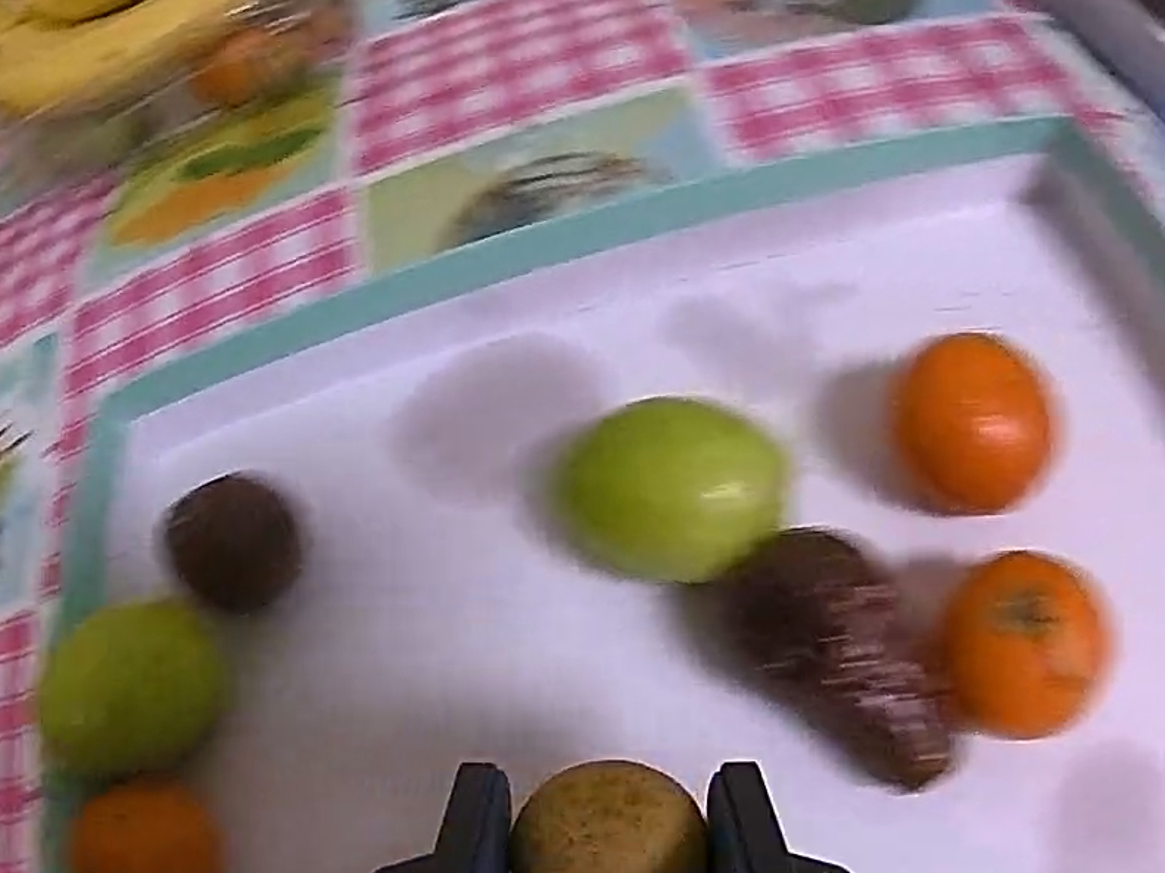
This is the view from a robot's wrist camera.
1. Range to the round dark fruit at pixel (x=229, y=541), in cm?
It's 20.2 cm away.
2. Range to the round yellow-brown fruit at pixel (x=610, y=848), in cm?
It's 11.2 cm away.
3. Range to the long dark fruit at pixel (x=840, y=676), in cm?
It's 15.9 cm away.
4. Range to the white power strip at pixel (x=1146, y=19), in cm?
It's 22.7 cm away.
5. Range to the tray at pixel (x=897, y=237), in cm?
It's 23.3 cm away.
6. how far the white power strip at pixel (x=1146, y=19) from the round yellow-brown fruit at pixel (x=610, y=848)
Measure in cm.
roughly 31.2 cm
